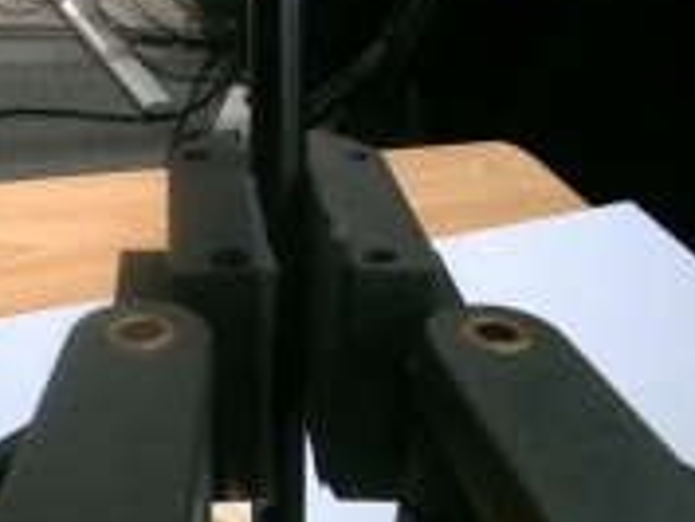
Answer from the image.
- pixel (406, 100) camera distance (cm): 164
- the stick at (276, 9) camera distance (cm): 9
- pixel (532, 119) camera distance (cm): 158
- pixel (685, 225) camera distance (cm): 134
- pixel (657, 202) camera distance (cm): 138
